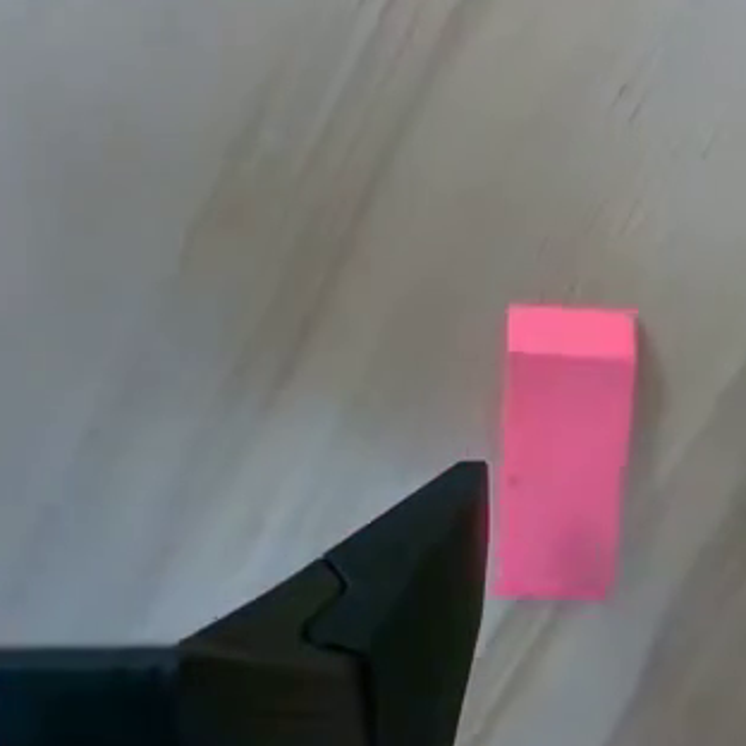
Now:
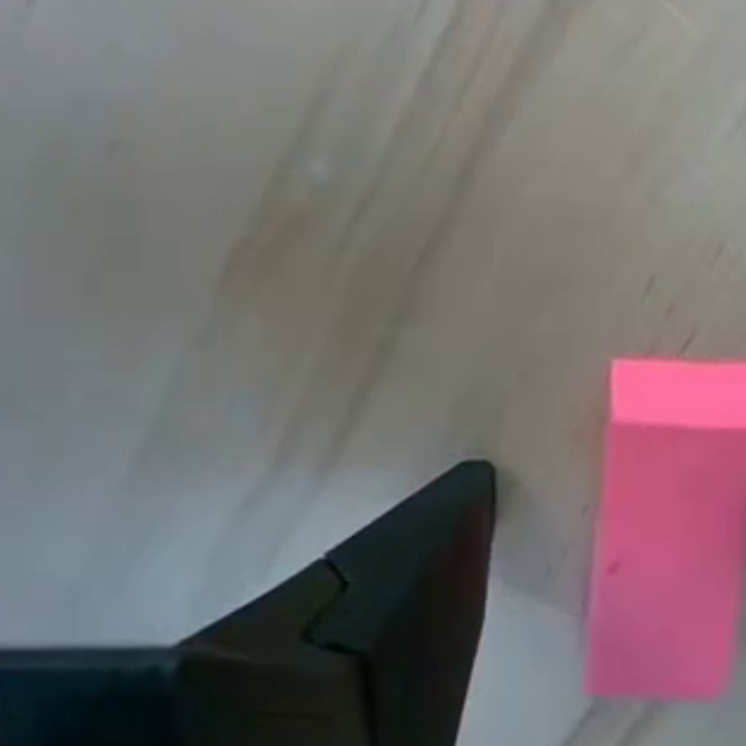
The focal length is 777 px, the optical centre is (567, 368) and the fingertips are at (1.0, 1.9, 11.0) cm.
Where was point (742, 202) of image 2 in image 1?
[611, 175]
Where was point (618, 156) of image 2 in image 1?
[513, 131]
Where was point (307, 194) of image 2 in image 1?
[259, 162]
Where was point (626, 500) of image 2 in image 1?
[521, 418]
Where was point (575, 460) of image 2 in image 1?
[478, 388]
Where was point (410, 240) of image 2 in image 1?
[344, 205]
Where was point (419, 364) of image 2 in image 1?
[351, 310]
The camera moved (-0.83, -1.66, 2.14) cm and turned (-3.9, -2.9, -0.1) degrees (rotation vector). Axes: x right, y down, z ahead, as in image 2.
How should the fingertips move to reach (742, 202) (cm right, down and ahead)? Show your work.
Same point in image 1: (611, 175)
Lens distortion: small
Without the rotation = (611, 175) rotated by (3.9, 2.9, 0.1) degrees = (652, 117)
Parallax in x = 652 - 742 = -90 px
Pixels from centre = 652 - 567 = 85 px
Depth = (focal length × move right - pixels from centre × move ahead) / parallax = (777 × (-0.83) - 85 × 2.14) / (-90) = (-644.91 - 181.9) / (-90) = -826.81 / (-90) = 9.2 cm
Right of the camera = (x - centre x) × depth / focal length = (742 - 567) × 9.2 / 777 = 2.1 cm
Down from the camera = (y - centre y) × depth / focal length = (202 - 368) × 9.2 / 777 = -2.0 cm
Offset = (right, down, depth) - fingertips = (2.1, -2.0, 9.2) - (1.0, 1.9, 11.0) = (1.1, -3.9, -1.8) cm
Is that point where the fingertips would close? no
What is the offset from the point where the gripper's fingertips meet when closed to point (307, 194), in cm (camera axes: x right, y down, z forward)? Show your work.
Same point in image 1: (259, 162)
Lens distortion: small
Without the rotation = (259, 162) rotated by (3.9, 2.9, 0.1) degrees = (298, 108)
Parallax in y = 108 - 194 = -86 px
Pixels from centre = 108 - 368 = -260 px
Depth = (focal length × move down - pixels from centre × move ahead) / parallax = (777 × (-1.66) - (-260) × 2.14) / (-86) = (-1289.82 - (-556.4)) / (-86) = -733.42 / (-86) = 8.5 cm
Right of the camera = (x - centre x) × depth / focal length = (307 - 567) × 8.5 / 777 = -2.8 cm
Down from the camera = (y - centre y) × depth / focal length = (194 - 368) × 8.5 / 777 = -1.9 cm
Offset = (right, down, depth) - fingertips = (-2.8, -1.9, 8.5) - (1.0, 1.9, 11.0) = (-3.8, -3.8, -2.5) cm
Is that point where the fingertips would close? no
